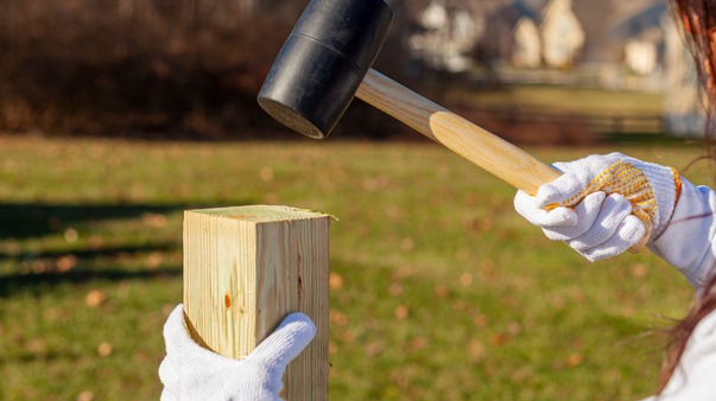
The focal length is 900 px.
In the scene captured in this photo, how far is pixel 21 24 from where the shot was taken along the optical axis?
17.0 metres

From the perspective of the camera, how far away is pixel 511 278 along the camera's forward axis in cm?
734

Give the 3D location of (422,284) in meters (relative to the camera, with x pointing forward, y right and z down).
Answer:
(7.09, 0.51, 0.66)

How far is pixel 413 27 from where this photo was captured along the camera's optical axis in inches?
929

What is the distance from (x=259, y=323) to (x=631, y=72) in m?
67.3

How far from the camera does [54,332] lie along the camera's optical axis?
5.67 meters

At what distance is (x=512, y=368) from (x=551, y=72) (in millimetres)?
57681

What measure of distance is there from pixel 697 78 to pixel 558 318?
16.7 feet

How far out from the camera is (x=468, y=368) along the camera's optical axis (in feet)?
17.6

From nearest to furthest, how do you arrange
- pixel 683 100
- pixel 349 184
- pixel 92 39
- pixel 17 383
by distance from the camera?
pixel 17 383
pixel 349 184
pixel 92 39
pixel 683 100

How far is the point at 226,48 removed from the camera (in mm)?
19877

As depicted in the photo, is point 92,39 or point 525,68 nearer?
point 92,39

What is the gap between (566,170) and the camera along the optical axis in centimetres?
189

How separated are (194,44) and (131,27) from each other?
1.51 m

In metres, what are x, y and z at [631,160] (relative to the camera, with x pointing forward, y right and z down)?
(1.91, 0.58, -0.08)

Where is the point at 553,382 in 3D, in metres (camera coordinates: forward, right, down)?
(5.19, 1.13, 1.05)

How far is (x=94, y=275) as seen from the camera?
683 cm

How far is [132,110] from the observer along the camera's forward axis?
60.1 ft

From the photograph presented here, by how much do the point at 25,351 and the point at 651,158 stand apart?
583 inches

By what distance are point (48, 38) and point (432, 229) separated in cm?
1113

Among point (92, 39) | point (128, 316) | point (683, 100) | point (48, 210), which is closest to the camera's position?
point (128, 316)

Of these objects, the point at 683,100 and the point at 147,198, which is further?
the point at 683,100

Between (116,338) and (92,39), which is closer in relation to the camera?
(116,338)
